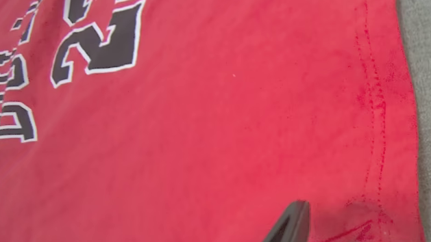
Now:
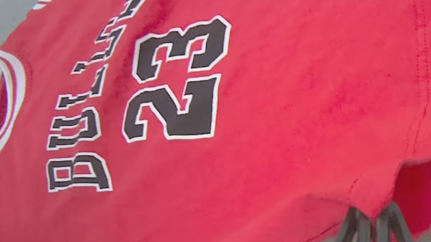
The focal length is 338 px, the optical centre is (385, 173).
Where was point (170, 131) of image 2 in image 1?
[91, 65]
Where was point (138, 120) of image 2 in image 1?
[64, 62]
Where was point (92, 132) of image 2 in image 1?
[19, 81]
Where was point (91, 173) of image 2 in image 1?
[16, 124]
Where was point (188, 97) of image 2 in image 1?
[111, 28]
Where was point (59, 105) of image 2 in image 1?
out of view
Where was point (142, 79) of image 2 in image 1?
[72, 22]
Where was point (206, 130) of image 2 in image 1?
[128, 60]
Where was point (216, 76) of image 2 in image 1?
[141, 3]
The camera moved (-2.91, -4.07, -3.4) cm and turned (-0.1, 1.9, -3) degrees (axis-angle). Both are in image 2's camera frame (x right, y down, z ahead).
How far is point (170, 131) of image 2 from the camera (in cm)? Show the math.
Same point in image 1: (91, 65)
Lens distortion: too large to triangulate
Depth ≈ 20.9 cm
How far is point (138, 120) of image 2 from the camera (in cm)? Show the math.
Same point in image 1: (64, 62)
Lens distortion: too large to triangulate
Depth ≈ 21.9 cm
